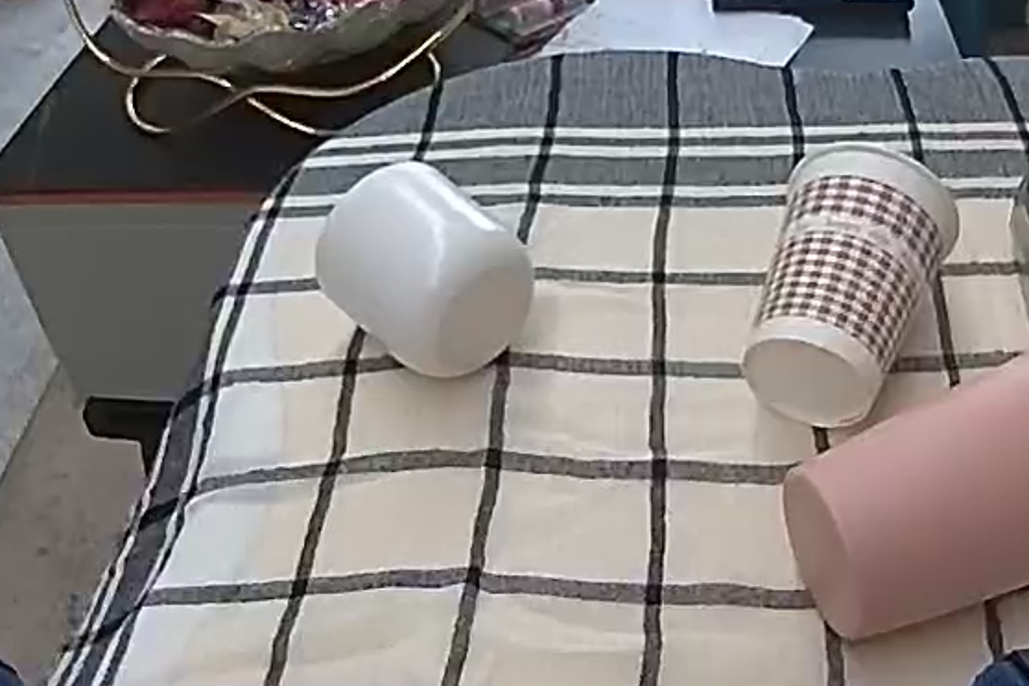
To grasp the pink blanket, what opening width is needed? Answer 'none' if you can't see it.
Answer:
none
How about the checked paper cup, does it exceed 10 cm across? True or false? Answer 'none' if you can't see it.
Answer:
false
